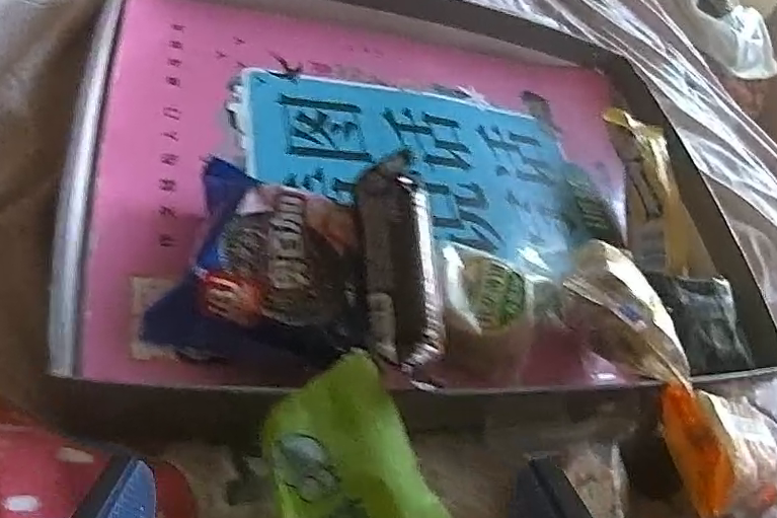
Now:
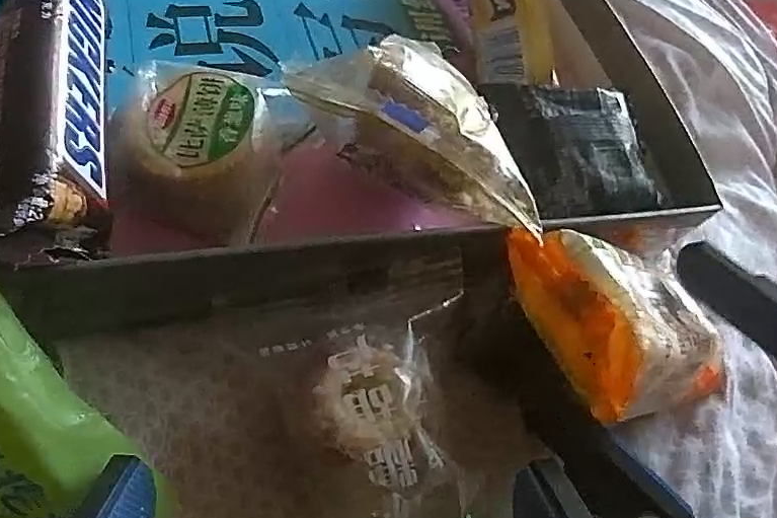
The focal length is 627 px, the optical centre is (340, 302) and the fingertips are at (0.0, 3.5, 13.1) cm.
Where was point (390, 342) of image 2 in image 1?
[600, 457]
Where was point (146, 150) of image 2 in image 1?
[455, 311]
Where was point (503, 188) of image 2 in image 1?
[672, 358]
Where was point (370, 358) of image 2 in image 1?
[587, 467]
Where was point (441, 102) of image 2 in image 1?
[644, 301]
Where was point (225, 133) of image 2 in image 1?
[509, 307]
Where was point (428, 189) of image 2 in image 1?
[620, 354]
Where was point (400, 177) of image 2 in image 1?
[605, 345]
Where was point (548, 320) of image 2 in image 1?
[680, 449]
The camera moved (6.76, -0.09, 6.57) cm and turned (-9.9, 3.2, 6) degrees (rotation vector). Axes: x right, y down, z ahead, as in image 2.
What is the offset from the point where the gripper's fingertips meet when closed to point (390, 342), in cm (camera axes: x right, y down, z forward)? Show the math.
Match in image 1: (600, 457)
Lens distortion: too large to triangulate
Depth ≈ 13.1 cm
Right of the camera = (x − centre x) × depth ÷ focal length = (390 − 340) × 13.1 ÷ 627 = 1.0 cm
Down from the camera = (y − centre y) × depth ÷ focal length = (342 − 302) × 13.1 ÷ 627 = 0.8 cm
Offset = (right, down, depth) − fingertips = (1.0, 0.8, 13.1) − (0.0, 3.5, 13.1) = (1.0, -2.7, 0.0) cm
Between the fingers? no
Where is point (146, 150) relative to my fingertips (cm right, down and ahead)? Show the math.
Match in image 1: (455, 311)
Lens distortion: small
With the camera's turn undone = (455, 311) rotated by (9.9, -3.2, -6) degrees = (415, 192)
Parallax in x = 415 − 146 = 269 px
Pixels from centre = 415 − 340 = 75 px
Depth = (focal length × move right − pixels from centre × move ahead) ÷ parallax = (627 × 6.76 − 75 × 6.57) ÷ 269 = (4238.52 − 492.75) ÷ 269 = 3745.77 ÷ 269 = 13.9 cm
Right of the camera ≈ -4.5 cm
Down from the camera ≈ -3.6 cm
Offset = (right, down, depth) − fingertips = (-4.5, -3.6, 13.9) − (0.0, 3.5, 13.1) = (-4.5, -7.1, 0.8) cm
Between the fingers? no
